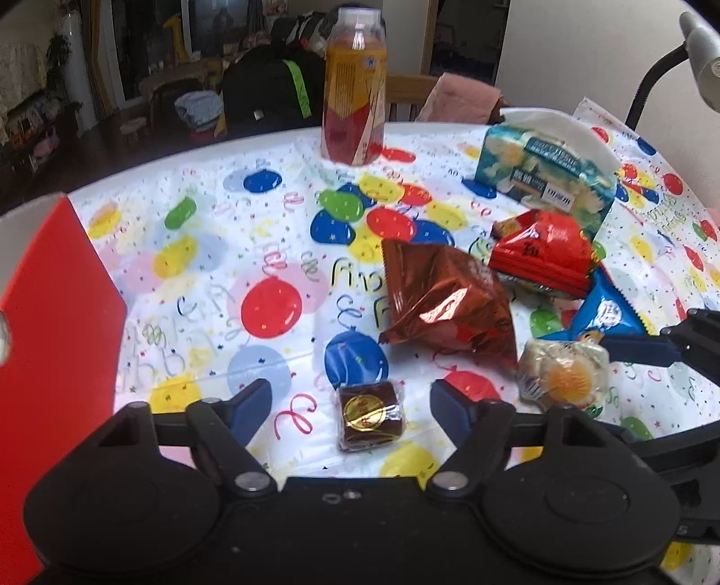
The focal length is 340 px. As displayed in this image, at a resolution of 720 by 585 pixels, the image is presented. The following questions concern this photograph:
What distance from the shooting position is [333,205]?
0.989 feet

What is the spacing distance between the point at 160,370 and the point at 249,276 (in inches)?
3.76

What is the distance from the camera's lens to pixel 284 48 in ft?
4.637

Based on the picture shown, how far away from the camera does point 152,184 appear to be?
0.334 metres

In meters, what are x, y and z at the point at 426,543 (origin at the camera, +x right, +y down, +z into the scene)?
(0.012, 0.039, 0.044)

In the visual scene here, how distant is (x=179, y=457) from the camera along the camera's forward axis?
15.5cm

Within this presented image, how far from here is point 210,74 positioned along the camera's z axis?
2.505 m

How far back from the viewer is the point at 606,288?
0.604 feet

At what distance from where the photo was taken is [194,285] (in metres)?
0.234

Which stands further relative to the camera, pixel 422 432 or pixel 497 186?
pixel 497 186

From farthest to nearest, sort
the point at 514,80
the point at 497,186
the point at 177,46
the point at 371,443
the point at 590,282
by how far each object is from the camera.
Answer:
the point at 177,46 > the point at 514,80 > the point at 497,186 > the point at 590,282 > the point at 371,443

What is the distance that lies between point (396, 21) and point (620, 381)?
2.074 m

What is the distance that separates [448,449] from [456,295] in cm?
8.4

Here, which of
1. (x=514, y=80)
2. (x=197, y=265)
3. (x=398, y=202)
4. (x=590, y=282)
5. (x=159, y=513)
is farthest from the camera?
(x=514, y=80)

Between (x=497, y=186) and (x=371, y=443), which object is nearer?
(x=371, y=443)

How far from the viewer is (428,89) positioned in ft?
2.204

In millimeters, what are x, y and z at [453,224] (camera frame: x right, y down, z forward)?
(93, -75, 295)

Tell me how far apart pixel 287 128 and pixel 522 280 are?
169.9 centimetres

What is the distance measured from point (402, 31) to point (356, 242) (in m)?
1.969

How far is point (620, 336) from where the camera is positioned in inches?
6.58

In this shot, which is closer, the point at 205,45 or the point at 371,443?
the point at 371,443

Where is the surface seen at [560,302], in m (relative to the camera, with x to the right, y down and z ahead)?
(0.169, -0.004, 0.238)

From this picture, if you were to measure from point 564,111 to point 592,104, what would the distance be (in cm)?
34.4
